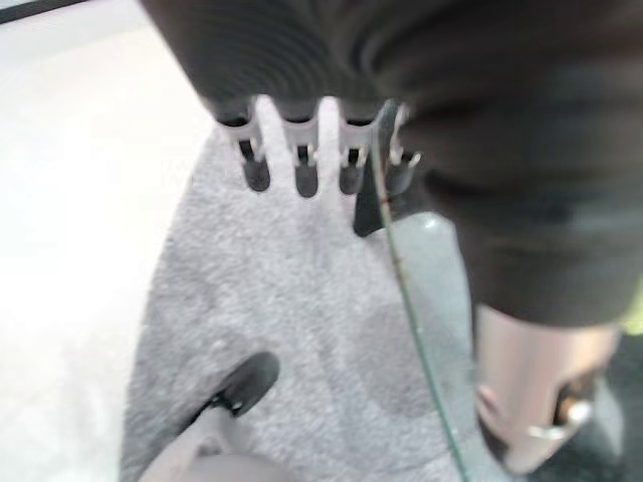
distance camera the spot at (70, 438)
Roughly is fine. 0.50 m
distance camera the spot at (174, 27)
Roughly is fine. 0.06 m
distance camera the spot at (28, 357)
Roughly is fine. 0.52 m
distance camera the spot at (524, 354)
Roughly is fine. 0.06 m
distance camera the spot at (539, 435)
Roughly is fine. 0.07 m
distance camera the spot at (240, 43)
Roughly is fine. 0.06 m
